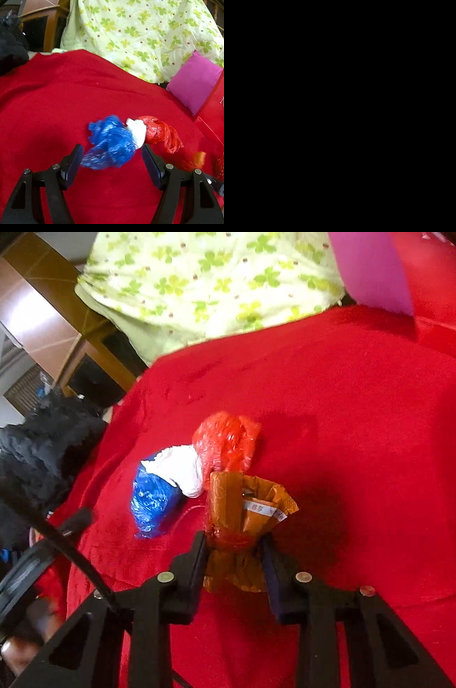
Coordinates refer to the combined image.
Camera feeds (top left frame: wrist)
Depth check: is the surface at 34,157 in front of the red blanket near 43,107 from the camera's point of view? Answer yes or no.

Yes.

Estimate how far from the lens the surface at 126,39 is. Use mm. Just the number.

680

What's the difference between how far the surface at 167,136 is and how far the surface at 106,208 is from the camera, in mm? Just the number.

84

